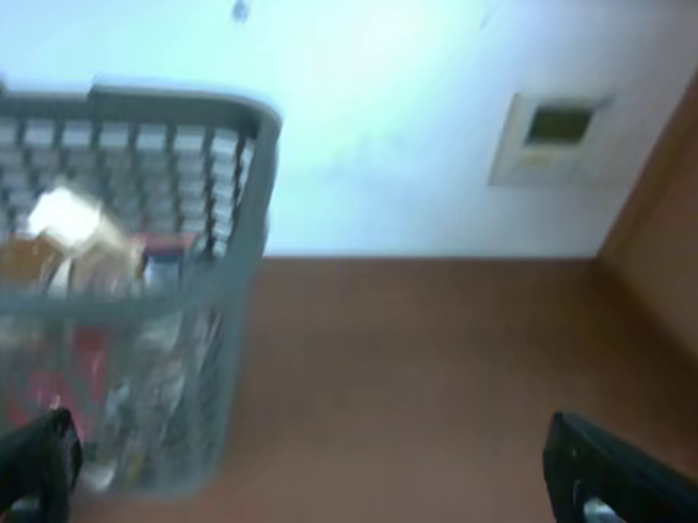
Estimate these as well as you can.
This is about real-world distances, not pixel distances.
Between point (352, 307) and point (377, 329), the distance is 0.049m.
The distance of point (512, 164) from point (367, 130) is about 0.217m.
When point (377, 329) and point (163, 220) are compared by camera distance, the farther is point (377, 329).
Measured from the camera, point (352, 307) is 0.636m away.
Seen from the camera, of point (195, 177) and point (512, 164) the further one is point (512, 164).
The distance of point (195, 177) from point (163, 220) is about 0.063m.
